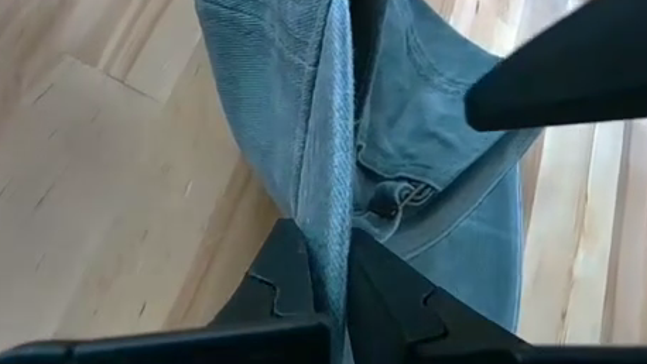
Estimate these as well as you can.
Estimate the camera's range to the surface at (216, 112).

Roughly 7.4 in.

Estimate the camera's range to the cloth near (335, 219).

Roughly 3.7 in.

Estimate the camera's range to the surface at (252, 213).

Roughly 7.5 in.

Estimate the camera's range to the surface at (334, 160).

Roughly 3.7 in.

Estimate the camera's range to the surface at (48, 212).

Roughly 6.0 in.

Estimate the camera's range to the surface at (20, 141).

Roughly 5.9 in.

